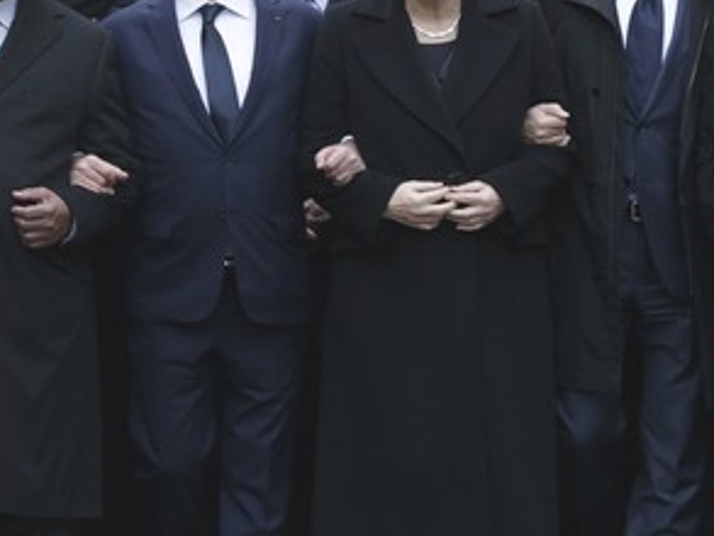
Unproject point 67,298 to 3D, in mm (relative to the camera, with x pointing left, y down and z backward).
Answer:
(881, 93, -9954)

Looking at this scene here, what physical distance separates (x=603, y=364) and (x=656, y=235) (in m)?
0.45

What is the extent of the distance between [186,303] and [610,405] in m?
1.37

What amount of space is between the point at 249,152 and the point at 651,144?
1.27 meters

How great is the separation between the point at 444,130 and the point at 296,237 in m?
0.64

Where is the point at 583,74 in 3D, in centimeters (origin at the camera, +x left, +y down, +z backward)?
(-71, -61, -1034)

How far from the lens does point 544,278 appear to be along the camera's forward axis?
33.5 feet

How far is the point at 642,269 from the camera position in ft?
34.0

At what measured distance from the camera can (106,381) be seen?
34.9 ft

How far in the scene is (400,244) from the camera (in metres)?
10.1

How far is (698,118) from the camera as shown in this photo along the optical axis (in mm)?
10249

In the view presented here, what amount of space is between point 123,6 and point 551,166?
77.6 inches

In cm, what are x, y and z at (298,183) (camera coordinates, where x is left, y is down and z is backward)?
(18, -26, -1026)

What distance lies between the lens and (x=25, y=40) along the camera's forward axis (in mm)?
9993

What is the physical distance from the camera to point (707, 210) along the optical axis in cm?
1012

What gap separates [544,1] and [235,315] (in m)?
1.43

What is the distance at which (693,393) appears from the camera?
10347 mm

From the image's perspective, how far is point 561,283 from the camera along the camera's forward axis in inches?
405
